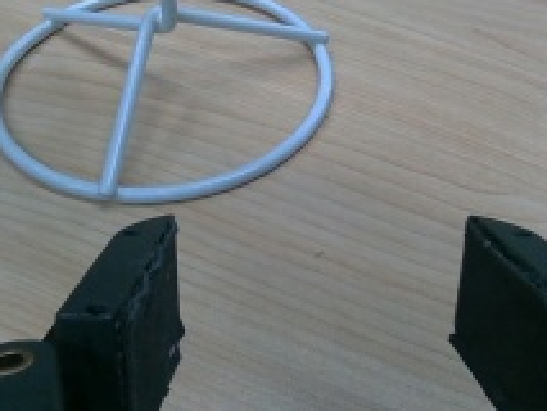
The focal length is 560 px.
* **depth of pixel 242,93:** 218 millimetres.
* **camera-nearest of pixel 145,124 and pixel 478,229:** Pixel 478,229.
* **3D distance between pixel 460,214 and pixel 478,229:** 86 millimetres.
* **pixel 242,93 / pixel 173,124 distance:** 31 millimetres.
